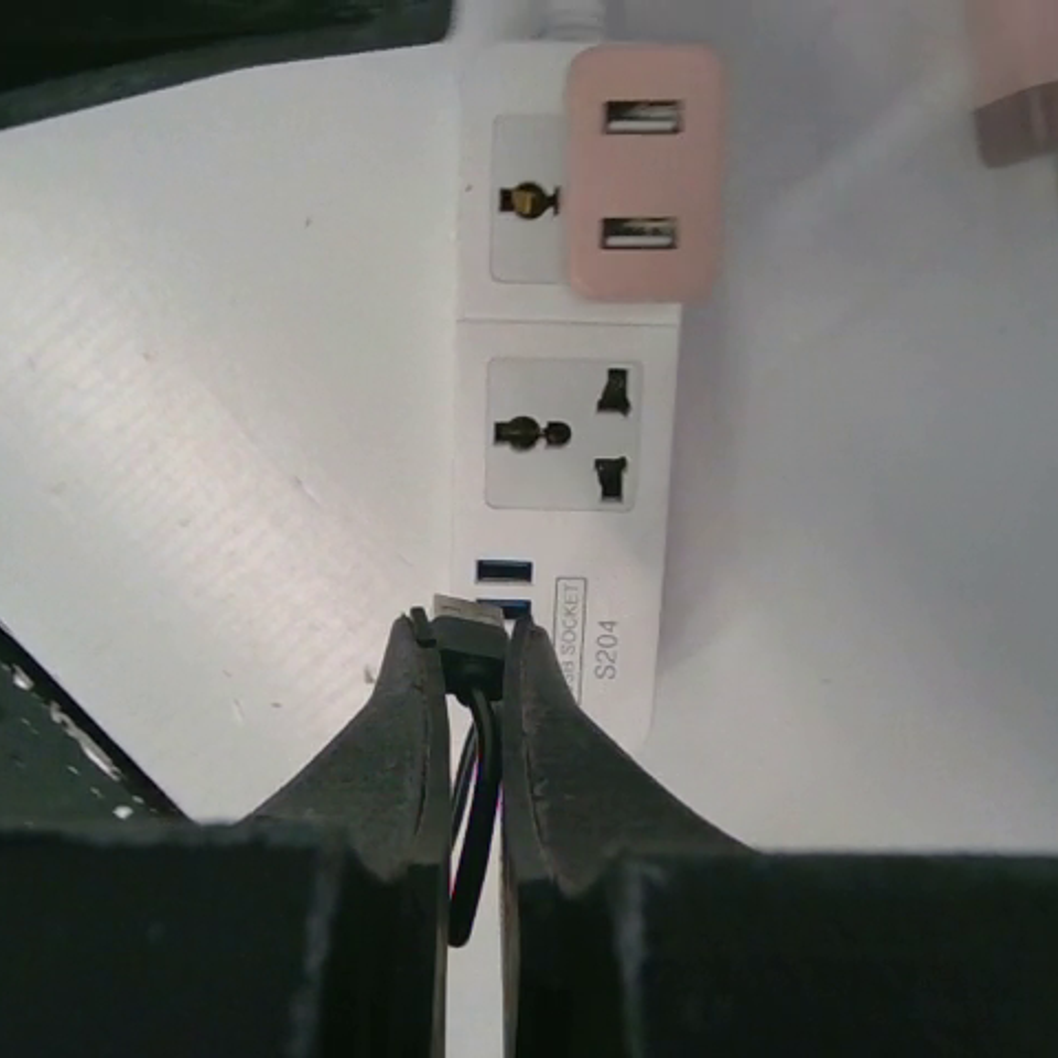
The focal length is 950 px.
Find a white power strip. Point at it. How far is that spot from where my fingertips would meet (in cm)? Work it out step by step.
Where the fingertips would meet: at (480, 637), depth ~ 14.9 cm
White power strip: at (563, 358), depth ~ 20.6 cm
Forward = object depth - fingertip depth = 20.6 - 14.9 = 5.7 cm
Right of the fingertips ~ 1.7 cm
Down from the fingertips ~ -5.4 cm
Distance = sqrt(forward**2 + right**2 + down**2) = sqrt(5.7**2 + 1.7**2 + (-5.4)**2) = 8.0 cm
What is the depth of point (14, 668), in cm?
25.9
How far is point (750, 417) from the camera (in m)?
0.24
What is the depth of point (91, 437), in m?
0.24
